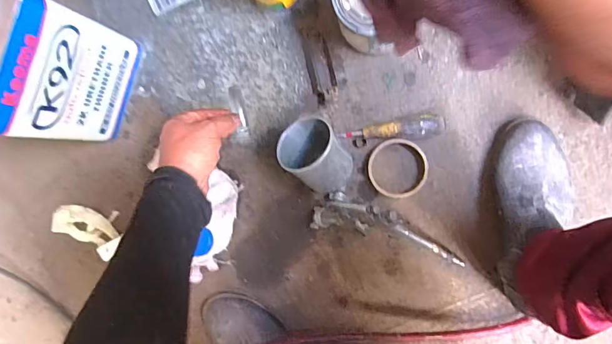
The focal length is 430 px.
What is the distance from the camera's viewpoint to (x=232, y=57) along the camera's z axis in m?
0.67

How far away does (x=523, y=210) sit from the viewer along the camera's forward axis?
21.88 inches

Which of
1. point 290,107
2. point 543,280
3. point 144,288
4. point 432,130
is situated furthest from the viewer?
point 290,107

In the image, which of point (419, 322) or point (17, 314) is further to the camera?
point (17, 314)

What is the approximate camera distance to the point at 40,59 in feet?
1.61

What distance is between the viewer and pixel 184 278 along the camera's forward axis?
0.38 m

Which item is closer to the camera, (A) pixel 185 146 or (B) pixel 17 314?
(A) pixel 185 146

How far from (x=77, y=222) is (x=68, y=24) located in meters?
0.32

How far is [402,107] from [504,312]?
33.4cm

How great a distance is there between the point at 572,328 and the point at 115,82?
0.66m

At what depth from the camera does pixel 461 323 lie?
0.64 m

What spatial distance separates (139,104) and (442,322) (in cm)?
57.9

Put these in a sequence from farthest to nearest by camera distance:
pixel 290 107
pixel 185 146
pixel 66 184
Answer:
1. pixel 66 184
2. pixel 290 107
3. pixel 185 146

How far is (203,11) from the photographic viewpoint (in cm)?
67.1

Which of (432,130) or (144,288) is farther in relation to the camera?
(432,130)

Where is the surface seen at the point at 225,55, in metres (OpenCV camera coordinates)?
(-0.125, -0.181, 0.666)

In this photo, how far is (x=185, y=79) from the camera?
68.0 cm

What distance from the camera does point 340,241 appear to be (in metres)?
0.66

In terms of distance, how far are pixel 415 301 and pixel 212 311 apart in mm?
304

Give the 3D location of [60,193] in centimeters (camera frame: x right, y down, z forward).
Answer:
(-41.9, 3.7, 73.1)

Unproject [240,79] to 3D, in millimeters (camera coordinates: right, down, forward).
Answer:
(-101, -144, 664)

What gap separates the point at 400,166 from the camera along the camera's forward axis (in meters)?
0.64

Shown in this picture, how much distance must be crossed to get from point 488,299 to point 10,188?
0.79 meters
